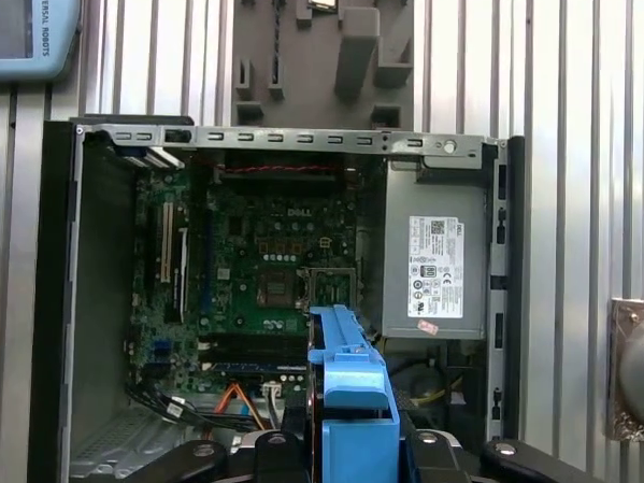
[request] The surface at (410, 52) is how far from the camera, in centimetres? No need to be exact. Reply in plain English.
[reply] The surface at (410, 52) appears at a camera distance of 46 cm.
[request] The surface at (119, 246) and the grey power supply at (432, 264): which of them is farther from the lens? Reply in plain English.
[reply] Of the surface at (119, 246) and the grey power supply at (432, 264), the more distant from the viewpoint is the surface at (119, 246).
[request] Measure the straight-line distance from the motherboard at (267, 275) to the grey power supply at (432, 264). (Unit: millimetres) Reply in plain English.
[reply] The segment joining the motherboard at (267, 275) and the grey power supply at (432, 264) has a length of 199 mm.
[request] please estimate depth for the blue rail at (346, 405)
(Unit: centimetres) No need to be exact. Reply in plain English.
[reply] The distance between the lens and the blue rail at (346, 405) is 12 cm.
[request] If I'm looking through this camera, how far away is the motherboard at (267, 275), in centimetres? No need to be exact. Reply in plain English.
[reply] The range from the camera to the motherboard at (267, 275) is 47 cm.
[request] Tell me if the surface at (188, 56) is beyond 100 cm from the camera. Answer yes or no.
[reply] No.
